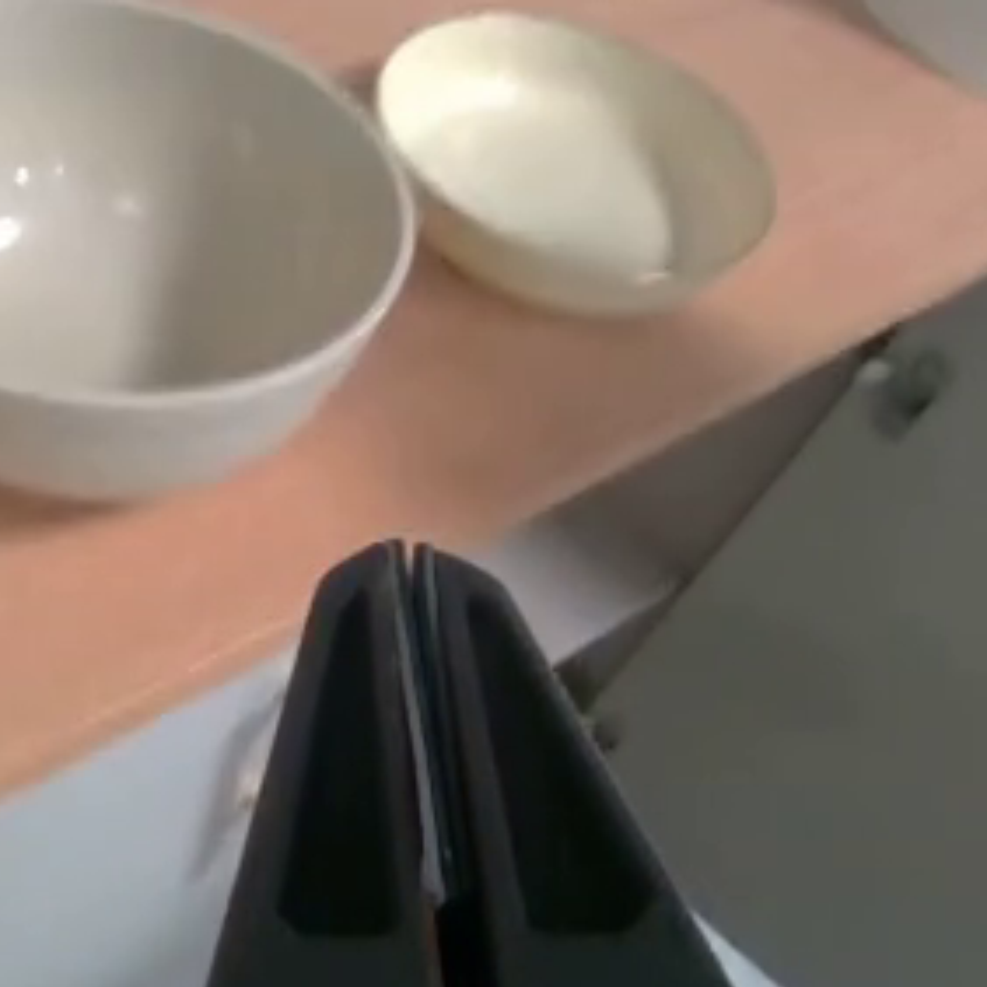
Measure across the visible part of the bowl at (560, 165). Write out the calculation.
Actual size ≈ 13.9 cm
Endpoints: (380, 93), (757, 244)
Size in the image = √((757 − 380)² + (244 − 93)²) = 406 px
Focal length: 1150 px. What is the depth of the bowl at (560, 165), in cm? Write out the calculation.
Depth = focal length × actual size / size in the image = 1150 × 13.9 / 406 = 39.4 cm
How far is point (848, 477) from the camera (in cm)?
69.4
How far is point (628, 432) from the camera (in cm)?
36.4
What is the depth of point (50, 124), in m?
0.324
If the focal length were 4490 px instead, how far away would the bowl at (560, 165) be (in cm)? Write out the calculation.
Depth = focal length × actual size / size in the image = 4490 × 13.9 / 406 = 153.7 cm
